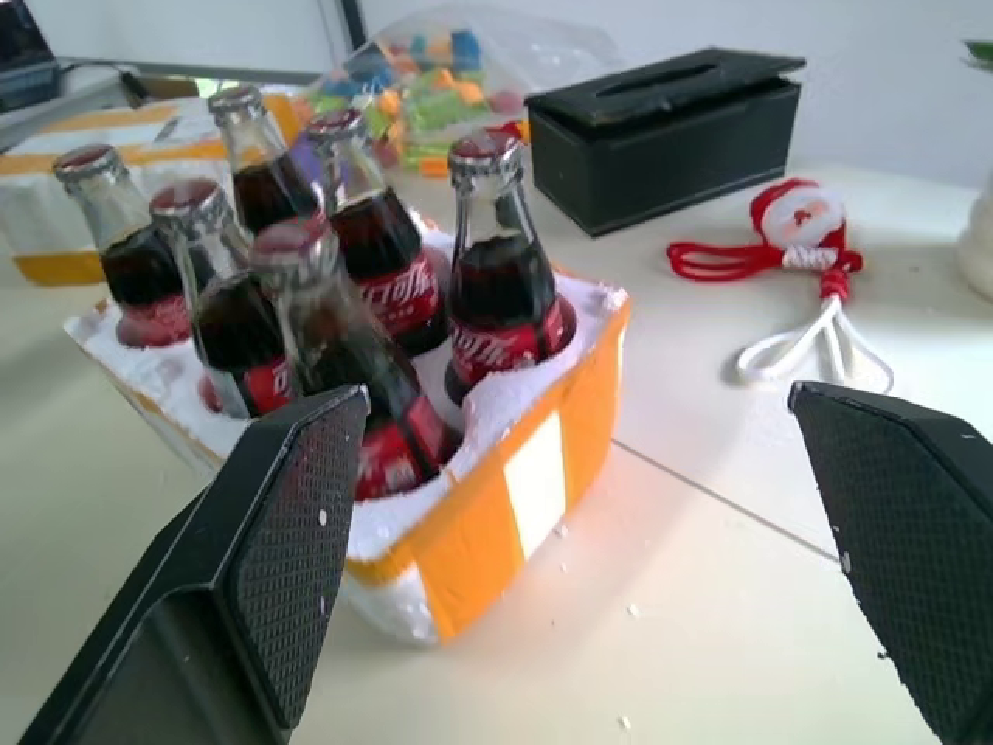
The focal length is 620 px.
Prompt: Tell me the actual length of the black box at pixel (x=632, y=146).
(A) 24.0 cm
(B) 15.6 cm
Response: A

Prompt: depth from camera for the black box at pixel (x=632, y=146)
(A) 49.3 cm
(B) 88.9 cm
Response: A

